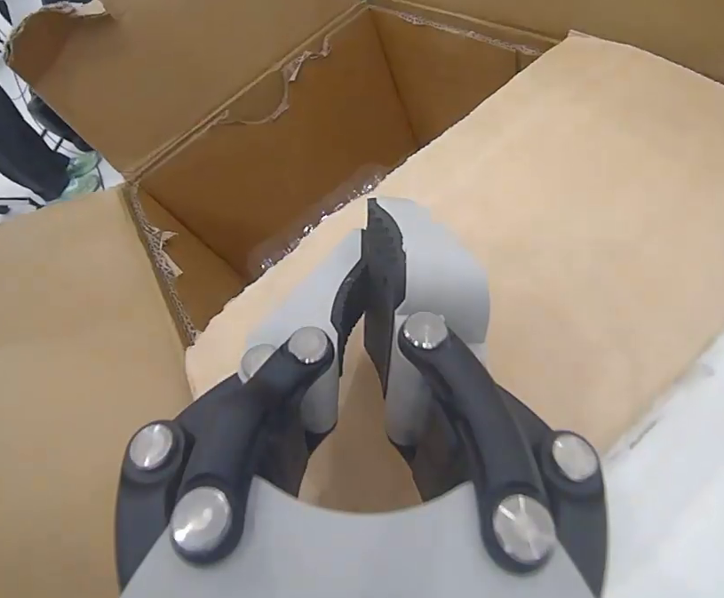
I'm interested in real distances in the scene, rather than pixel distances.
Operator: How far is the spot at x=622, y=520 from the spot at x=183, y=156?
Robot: Roughly 0.361 m
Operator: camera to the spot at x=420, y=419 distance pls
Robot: Roughly 0.091 m
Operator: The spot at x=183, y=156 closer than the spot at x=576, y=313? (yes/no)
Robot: No
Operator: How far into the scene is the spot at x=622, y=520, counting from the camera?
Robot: Roughly 0.243 m
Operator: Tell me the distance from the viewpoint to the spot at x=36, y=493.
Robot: Roughly 0.162 m
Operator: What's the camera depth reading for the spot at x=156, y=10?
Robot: Roughly 0.242 m
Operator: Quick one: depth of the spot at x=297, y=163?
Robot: Roughly 0.357 m
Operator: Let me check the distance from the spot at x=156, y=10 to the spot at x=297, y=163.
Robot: Roughly 0.150 m
